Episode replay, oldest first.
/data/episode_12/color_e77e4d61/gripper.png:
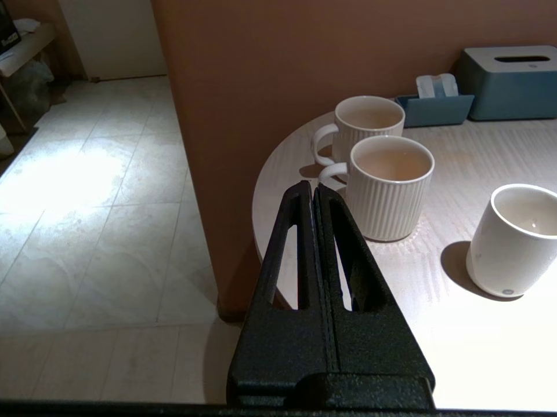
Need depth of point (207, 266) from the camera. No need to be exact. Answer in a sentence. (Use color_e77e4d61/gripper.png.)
The distance from the camera to point (207, 266) is 1.31 meters.
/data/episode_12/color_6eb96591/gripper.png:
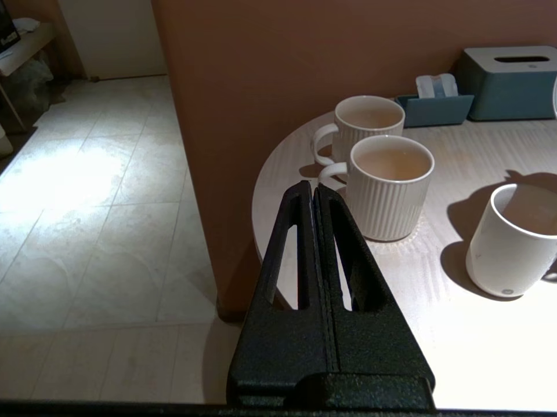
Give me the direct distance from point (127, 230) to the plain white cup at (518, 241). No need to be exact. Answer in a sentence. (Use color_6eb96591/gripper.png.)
The actual distance between point (127, 230) and the plain white cup at (518, 241) is close to 1.36 meters.
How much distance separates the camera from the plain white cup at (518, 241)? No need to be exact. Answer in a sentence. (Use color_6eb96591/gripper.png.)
Relative to the camera, the plain white cup at (518, 241) sits at a depth of 0.33 meters.
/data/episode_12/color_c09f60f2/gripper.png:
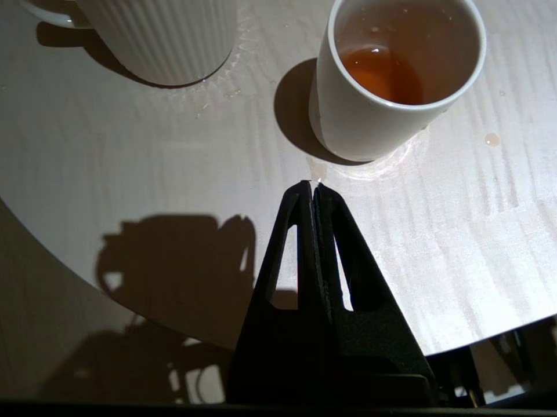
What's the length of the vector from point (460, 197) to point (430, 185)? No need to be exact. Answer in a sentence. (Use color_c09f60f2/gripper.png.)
Taking depth into account, point (460, 197) and point (430, 185) are 0.02 meters apart.
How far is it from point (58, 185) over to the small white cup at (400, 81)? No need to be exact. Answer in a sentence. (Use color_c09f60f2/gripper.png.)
In the real scene, point (58, 185) and the small white cup at (400, 81) are separated by 0.24 meters, point to point.
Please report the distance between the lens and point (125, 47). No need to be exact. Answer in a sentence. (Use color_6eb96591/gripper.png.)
Relative to the camera, point (125, 47) sits at a depth of 2.37 meters.
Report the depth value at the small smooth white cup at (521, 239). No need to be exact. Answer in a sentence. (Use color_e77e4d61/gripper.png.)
The estimated depth of the small smooth white cup at (521, 239) from the camera is 0.33 meters.
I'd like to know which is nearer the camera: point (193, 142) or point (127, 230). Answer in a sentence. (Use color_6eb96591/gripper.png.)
Between point (193, 142) and point (127, 230), the lens is nearest to point (193, 142).
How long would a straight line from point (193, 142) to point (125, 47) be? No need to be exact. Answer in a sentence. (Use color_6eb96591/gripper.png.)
Between point (193, 142) and point (125, 47), the distance is 2.00 meters.
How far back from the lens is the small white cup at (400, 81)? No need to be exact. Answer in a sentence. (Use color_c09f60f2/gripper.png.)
The depth of the small white cup at (400, 81) is 0.24 meters.
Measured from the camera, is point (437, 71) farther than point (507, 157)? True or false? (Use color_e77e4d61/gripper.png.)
True.
